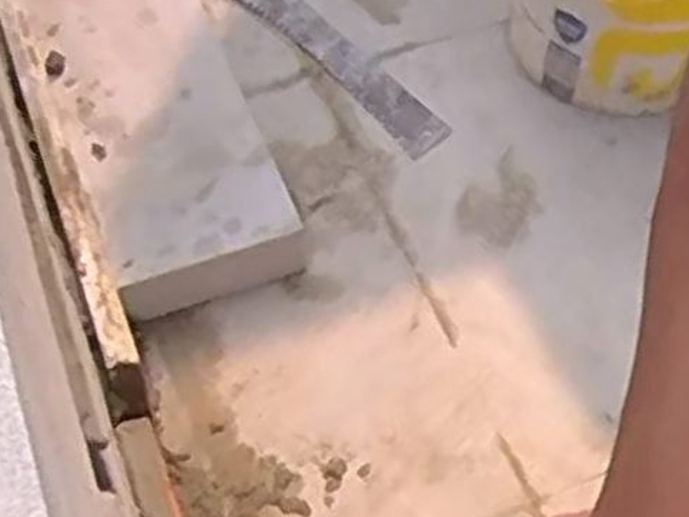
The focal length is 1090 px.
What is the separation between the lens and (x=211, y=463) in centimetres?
104.1

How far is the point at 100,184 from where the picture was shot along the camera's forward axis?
1.09 metres

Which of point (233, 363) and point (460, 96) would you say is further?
point (460, 96)

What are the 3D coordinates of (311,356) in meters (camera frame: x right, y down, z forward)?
(-0.033, 0.098, 1.106)

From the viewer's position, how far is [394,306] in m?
1.14

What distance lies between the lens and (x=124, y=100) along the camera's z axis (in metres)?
1.21

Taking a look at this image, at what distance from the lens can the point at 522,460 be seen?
1041 millimetres

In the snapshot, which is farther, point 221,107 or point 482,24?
point 482,24

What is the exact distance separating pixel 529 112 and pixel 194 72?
1.304ft

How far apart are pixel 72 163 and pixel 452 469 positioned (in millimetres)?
473

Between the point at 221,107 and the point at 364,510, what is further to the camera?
the point at 221,107

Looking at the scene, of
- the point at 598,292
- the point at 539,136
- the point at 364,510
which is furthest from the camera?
the point at 539,136

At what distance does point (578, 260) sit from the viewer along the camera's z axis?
1162mm

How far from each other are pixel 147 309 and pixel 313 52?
422 millimetres

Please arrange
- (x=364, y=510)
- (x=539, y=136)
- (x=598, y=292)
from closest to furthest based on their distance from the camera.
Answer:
(x=364, y=510), (x=598, y=292), (x=539, y=136)

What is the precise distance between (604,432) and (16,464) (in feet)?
2.77

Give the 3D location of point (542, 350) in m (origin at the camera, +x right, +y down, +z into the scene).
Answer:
(0.202, 0.094, 1.099)

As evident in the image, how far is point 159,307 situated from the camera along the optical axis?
1.09 metres

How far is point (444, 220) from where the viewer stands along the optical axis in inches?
47.49

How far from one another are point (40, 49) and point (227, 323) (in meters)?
0.36

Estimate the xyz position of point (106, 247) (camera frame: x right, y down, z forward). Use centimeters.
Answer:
(-22.4, -1.0, 104.8)

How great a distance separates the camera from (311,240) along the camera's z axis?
3.806 ft

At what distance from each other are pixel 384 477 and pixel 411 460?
0.103ft
